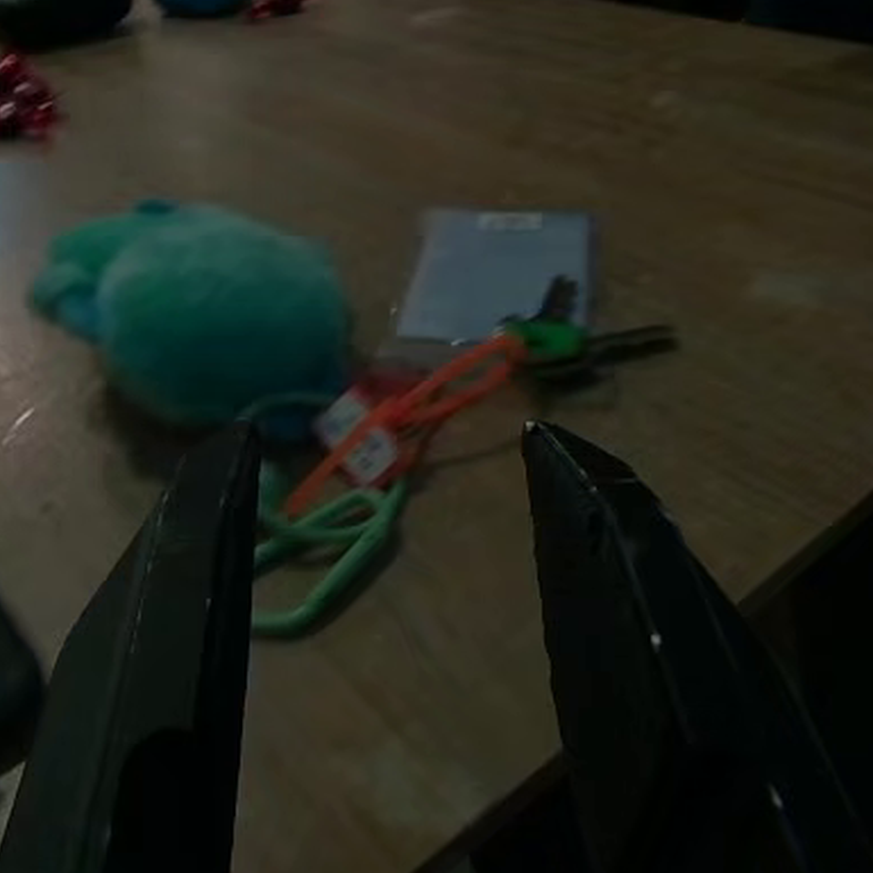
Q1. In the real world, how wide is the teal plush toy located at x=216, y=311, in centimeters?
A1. 8.3

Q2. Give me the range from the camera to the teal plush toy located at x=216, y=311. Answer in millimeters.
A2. 219

